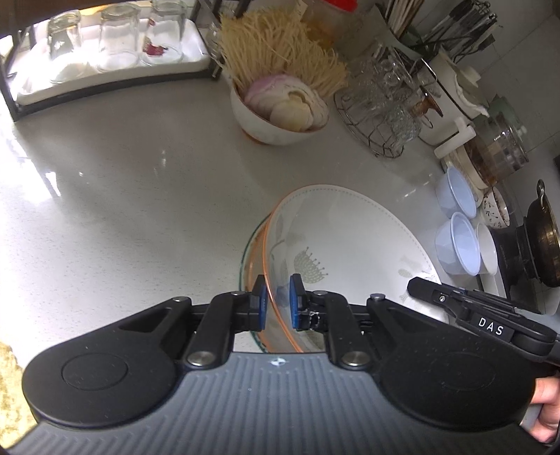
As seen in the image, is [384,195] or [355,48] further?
[355,48]

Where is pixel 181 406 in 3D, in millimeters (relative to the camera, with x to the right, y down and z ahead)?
(-20, 39, 42)

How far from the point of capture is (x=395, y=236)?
0.228 metres

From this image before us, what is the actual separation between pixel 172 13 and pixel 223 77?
0.126 m

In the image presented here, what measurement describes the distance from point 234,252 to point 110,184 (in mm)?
141

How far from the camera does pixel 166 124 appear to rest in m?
0.266

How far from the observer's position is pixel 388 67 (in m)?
0.313

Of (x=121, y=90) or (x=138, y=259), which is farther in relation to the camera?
(x=121, y=90)

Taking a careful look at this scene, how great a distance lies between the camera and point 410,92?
320mm

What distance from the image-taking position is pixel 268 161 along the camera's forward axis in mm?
309

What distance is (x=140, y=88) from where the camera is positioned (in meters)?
0.266

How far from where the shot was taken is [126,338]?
6.1 centimetres

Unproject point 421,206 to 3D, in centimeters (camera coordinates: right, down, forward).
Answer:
(25.6, -2.4, 42.6)

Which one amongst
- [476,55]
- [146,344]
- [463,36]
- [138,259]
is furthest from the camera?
[476,55]

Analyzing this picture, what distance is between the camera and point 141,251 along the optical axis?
0.209 meters

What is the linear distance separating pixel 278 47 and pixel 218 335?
275 mm

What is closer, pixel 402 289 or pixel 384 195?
pixel 402 289

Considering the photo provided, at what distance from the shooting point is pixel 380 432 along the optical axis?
0.114 ft

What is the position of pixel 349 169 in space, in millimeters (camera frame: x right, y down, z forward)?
(102, -74, 369)

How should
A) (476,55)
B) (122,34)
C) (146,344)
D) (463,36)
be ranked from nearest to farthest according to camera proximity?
1. (146,344)
2. (122,34)
3. (463,36)
4. (476,55)

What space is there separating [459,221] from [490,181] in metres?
0.244

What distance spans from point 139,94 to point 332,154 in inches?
10.86

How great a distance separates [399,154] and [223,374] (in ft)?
1.628
